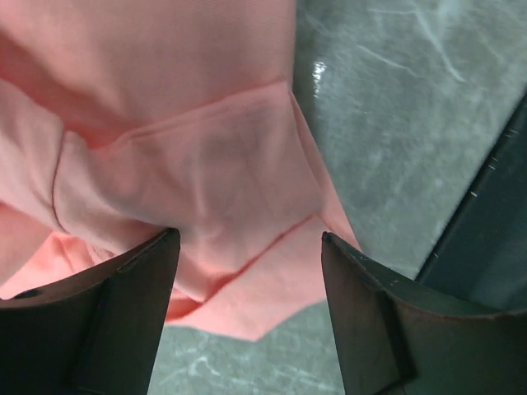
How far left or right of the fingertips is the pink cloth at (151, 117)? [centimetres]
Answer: left by 3.7
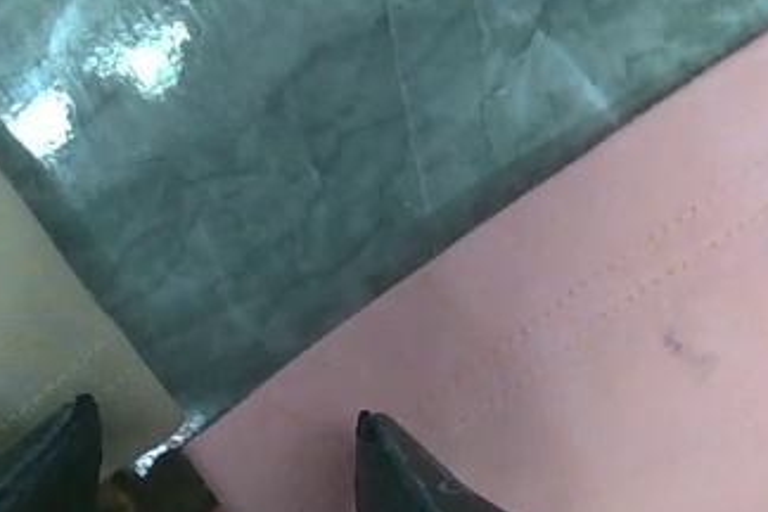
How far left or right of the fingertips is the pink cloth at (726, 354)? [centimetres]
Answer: right by 8.3
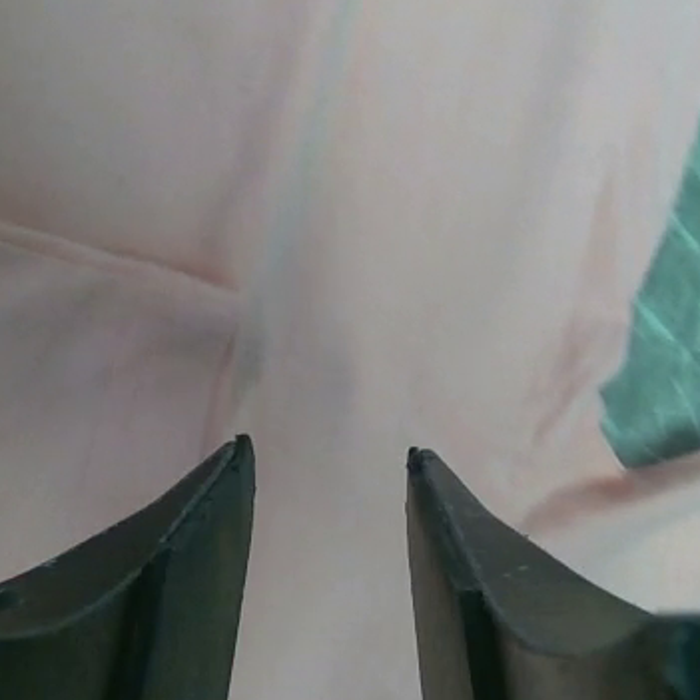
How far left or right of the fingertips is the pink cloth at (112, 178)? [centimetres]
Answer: left by 4.9
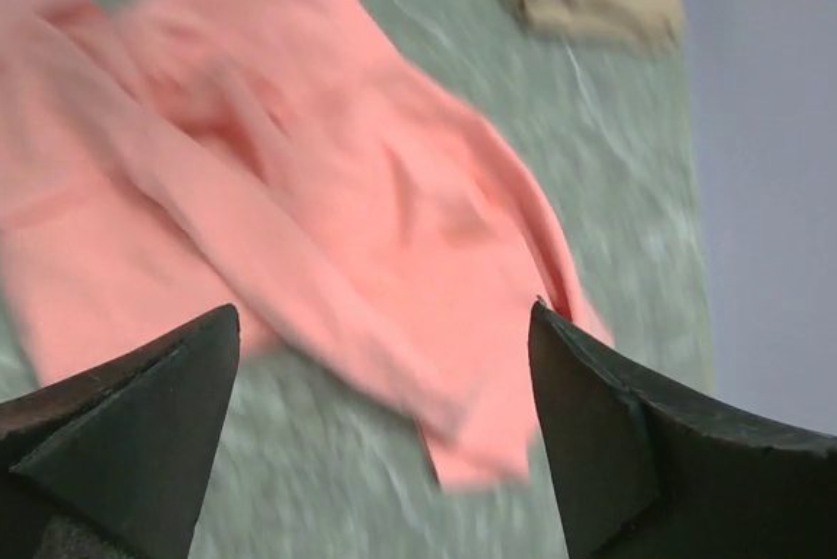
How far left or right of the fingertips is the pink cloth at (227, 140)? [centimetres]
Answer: left by 10.4
